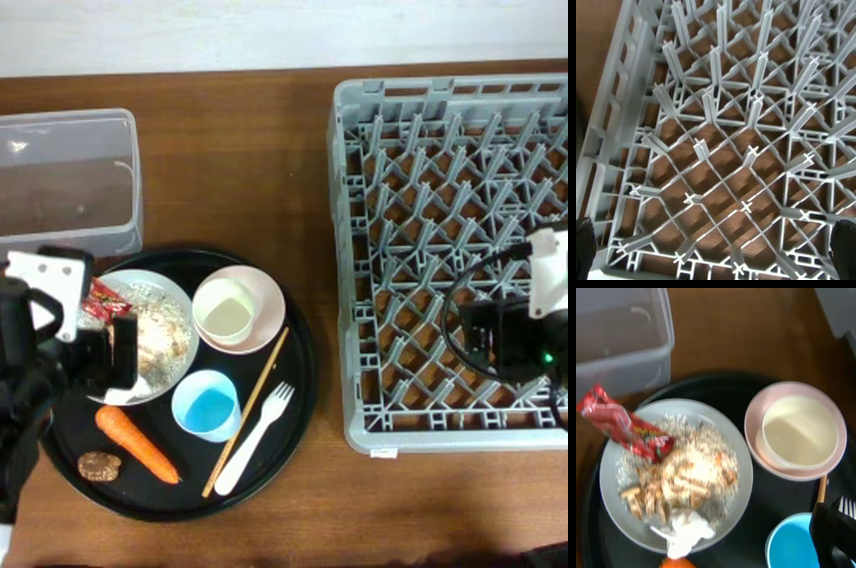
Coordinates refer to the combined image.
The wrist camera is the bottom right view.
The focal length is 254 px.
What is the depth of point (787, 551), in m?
0.296
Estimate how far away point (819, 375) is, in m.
0.375
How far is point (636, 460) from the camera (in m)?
0.325
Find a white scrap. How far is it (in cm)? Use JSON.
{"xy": [683, 528], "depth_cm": 29.7}
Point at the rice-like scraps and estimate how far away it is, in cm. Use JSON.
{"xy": [697, 471], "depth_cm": 30.9}
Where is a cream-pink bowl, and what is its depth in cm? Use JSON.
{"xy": [753, 436], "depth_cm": 30.1}
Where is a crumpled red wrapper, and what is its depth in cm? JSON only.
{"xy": [623, 428], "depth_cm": 23.4}
